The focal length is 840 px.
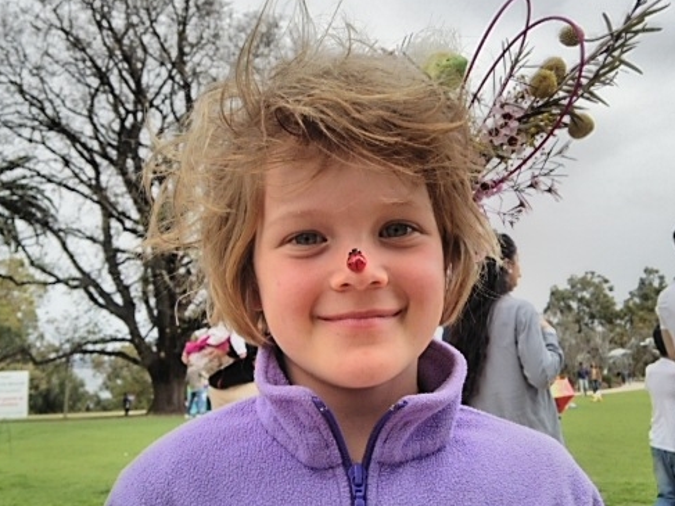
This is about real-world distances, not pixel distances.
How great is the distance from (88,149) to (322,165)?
2244 cm

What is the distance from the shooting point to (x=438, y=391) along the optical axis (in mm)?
1137

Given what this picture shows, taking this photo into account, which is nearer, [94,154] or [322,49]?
[322,49]

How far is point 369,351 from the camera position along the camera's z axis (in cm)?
104

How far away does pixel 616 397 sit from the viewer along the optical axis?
82.0ft

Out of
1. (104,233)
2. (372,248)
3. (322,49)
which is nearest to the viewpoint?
(372,248)

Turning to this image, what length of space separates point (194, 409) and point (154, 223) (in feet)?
35.0

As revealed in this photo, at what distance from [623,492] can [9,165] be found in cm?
1773

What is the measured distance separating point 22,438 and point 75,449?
2447 millimetres

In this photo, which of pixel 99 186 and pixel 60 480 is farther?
pixel 99 186

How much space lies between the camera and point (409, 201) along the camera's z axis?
1.10 metres

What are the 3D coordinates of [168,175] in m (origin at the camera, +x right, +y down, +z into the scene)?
(-0.28, -0.13, 1.37)

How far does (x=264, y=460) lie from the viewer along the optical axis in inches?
42.7

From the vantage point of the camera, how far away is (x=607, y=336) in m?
41.6

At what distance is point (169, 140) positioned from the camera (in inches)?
53.6

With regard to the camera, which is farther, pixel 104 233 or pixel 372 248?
pixel 104 233

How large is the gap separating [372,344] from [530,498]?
296mm

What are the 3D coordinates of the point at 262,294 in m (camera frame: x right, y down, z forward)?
(-0.10, 0.06, 1.14)

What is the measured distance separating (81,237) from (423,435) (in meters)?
22.1

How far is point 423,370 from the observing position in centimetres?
124

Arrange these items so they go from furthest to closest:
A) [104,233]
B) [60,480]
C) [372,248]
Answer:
1. [104,233]
2. [60,480]
3. [372,248]

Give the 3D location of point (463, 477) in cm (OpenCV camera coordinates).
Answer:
(16, 29, 109)

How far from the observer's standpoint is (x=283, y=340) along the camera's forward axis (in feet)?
3.59
